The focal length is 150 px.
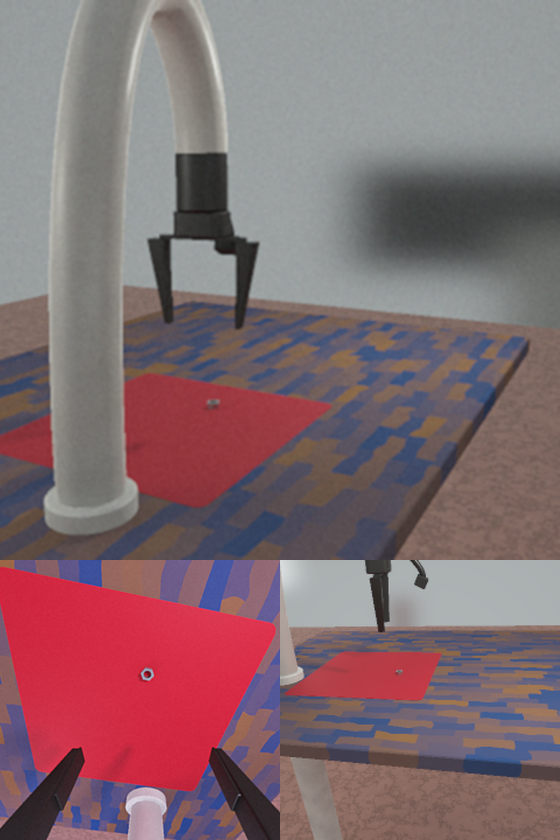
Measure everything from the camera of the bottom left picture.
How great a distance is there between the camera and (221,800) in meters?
0.34

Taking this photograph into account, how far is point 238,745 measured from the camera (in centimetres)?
26.9

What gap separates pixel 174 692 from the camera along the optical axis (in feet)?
0.75

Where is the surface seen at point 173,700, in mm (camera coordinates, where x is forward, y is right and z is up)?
(234, 53, -1)

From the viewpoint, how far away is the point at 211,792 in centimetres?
33.2

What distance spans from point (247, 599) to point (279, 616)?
47 mm

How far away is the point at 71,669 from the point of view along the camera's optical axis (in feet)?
0.72

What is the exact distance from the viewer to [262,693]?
0.729ft

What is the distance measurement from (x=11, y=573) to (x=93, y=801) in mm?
427

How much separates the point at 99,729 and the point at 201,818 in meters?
0.35

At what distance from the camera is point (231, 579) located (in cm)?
16.5

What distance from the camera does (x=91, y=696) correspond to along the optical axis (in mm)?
239

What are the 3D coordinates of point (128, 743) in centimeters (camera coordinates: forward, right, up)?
(27.8, -2.1, -7.9)

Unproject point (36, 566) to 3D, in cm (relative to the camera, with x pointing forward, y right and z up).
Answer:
(17.1, -11.3, 14.6)

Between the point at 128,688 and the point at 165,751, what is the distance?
0.14 m

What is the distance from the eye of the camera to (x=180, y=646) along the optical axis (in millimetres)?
199
